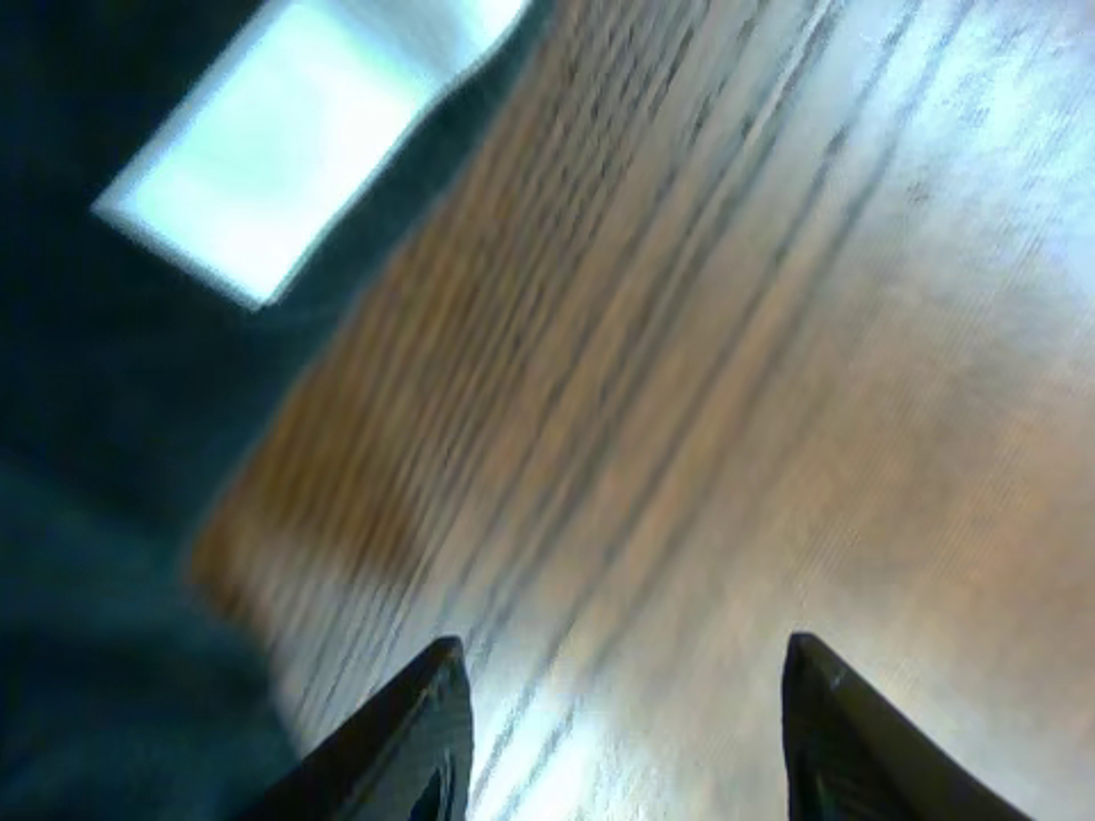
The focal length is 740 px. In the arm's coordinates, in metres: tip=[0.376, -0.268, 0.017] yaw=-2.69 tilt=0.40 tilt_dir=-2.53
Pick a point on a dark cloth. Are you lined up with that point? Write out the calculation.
Dark cloth: at (94, 379)
Spot straight below the gripper: (568, 572)
Gap right in the picture ≈ -0.048 m
Gap up in the picture ≈ 0.045 m
Picture right, in the arm's axes = (cos(yaw), sin(yaw)) = (cos(-2.69), sin(-2.69)) = (-0.900, -0.436)
Picture up, in the arm's axes = (-sin(yaw), cos(yaw)) = (0.436, -0.900)
Move = gap right × picture right + gap up × picture up = -0.048 × (-0.900, -0.436) + 0.045 × (0.436, -0.900) = (0.063, -0.020) m
New position = tip + move = (0.376, -0.268) + (0.063, -0.020) = (0.439, -0.288) m
Distance to move = √(0.063² + (-0.020)²) = 0.066 m
Lined up (within 0.02 m)? 0.066 ≥ 0.02, so no
